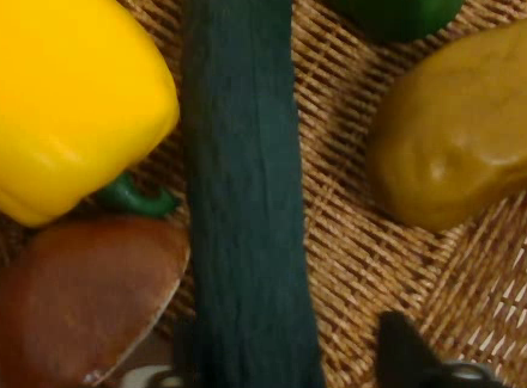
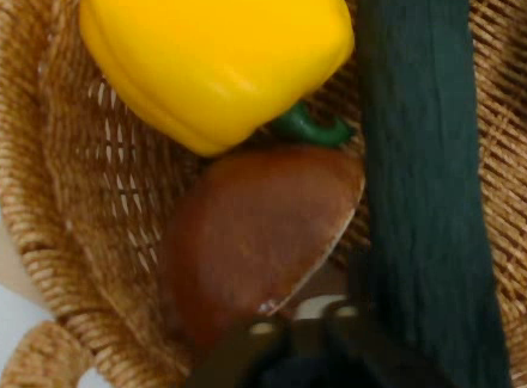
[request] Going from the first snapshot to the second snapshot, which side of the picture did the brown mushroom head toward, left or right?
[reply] right
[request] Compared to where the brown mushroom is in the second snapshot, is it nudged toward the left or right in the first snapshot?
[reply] left
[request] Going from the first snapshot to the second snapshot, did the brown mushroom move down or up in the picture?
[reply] up
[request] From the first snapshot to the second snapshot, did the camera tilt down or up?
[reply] down
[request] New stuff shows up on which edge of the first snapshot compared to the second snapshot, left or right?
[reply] right
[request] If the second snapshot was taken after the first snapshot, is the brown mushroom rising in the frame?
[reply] yes
